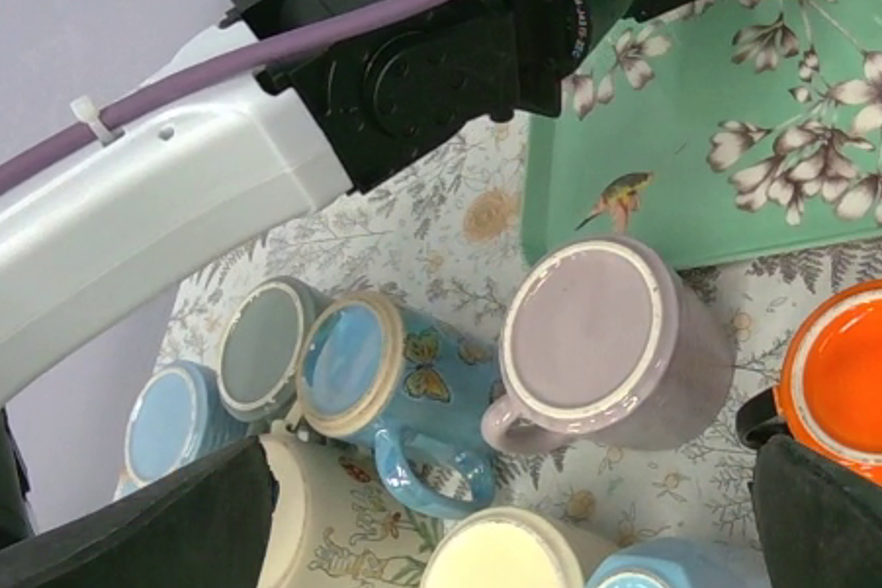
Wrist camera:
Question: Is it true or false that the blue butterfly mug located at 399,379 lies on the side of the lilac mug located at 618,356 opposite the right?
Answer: true

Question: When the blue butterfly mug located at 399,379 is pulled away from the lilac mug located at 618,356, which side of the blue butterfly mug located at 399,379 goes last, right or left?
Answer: right

